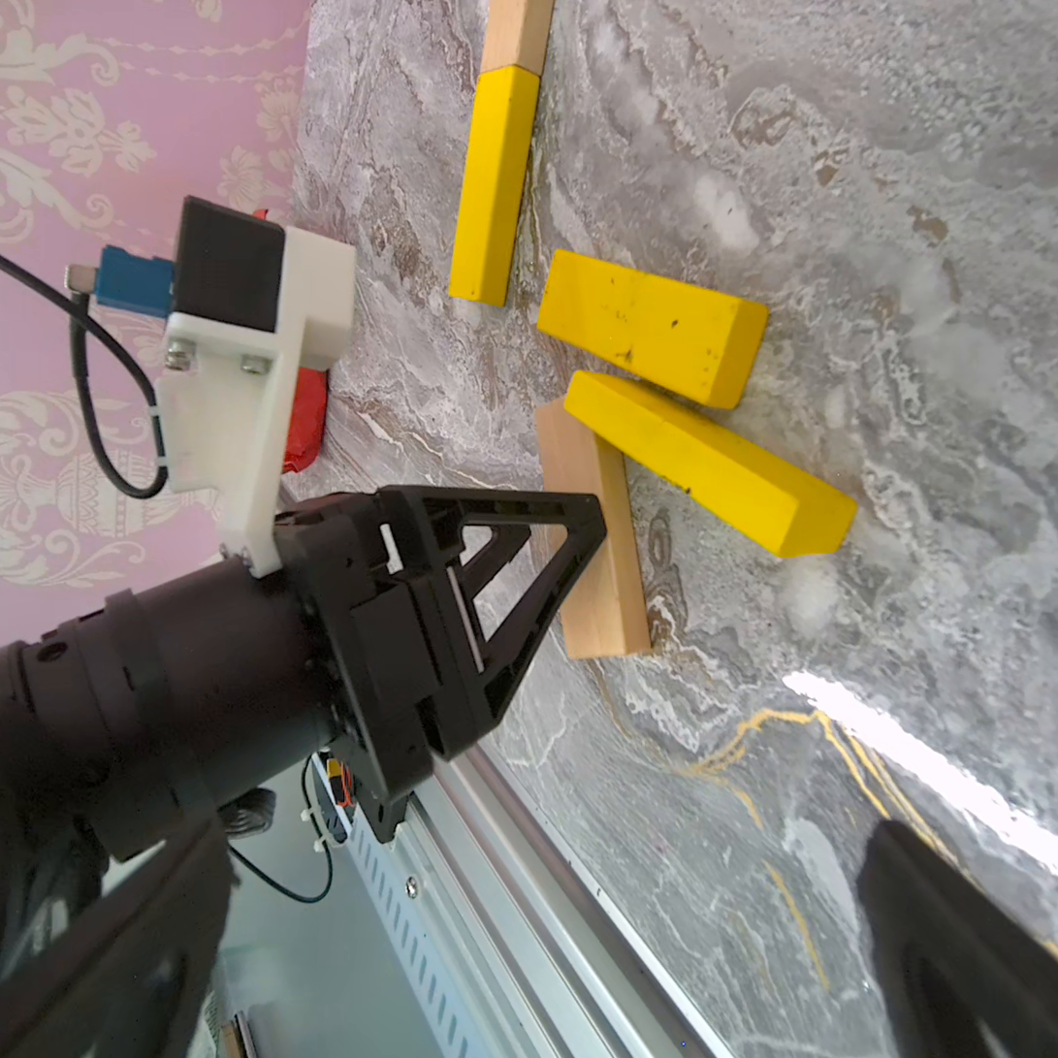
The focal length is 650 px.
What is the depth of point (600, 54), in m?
0.251
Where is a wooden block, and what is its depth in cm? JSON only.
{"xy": [604, 610], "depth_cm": 22.8}
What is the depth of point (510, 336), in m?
0.296
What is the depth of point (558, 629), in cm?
26.8
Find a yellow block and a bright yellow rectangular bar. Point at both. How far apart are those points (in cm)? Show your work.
Yellow block: at (765, 496), depth ≈ 16.0 cm
Bright yellow rectangular bar: at (507, 89), depth ≈ 27.3 cm
Offset across the image ≈ 17.1 cm
Depth offset = 27.3 - 16.0 = 11.3 cm
Total distance = sqrt(offset across the image^2 + depth offset^2) = sqrt(17.1^2 + 11.3^2) = 20.5 cm
